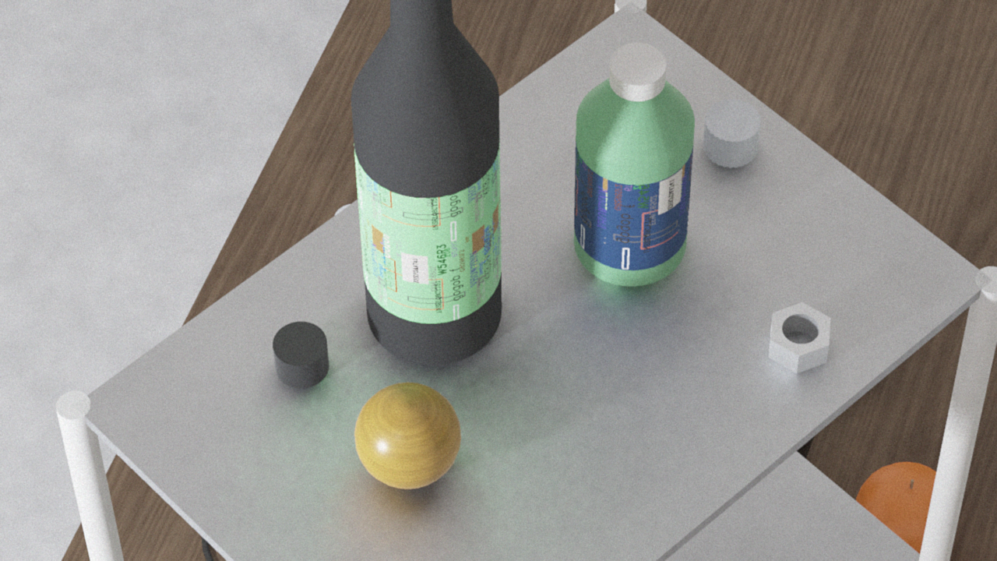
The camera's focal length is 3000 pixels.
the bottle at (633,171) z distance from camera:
1.61 metres
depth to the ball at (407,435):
1.57 metres
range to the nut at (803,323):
1.67 metres
